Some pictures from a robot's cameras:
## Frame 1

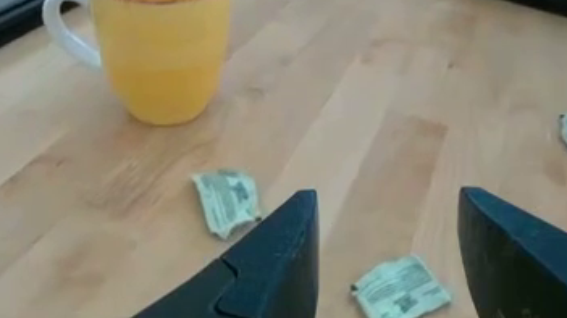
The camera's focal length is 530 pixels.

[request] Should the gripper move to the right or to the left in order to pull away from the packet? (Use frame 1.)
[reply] left
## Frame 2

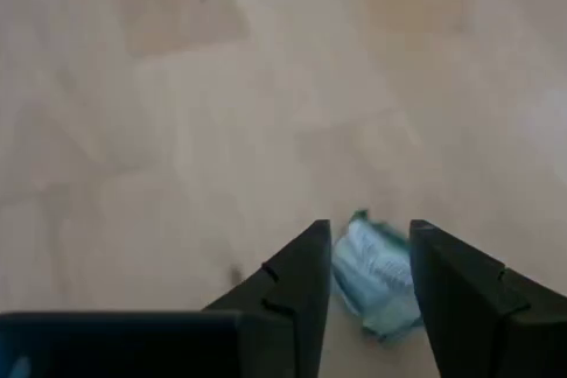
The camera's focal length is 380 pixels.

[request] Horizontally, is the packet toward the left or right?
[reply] right
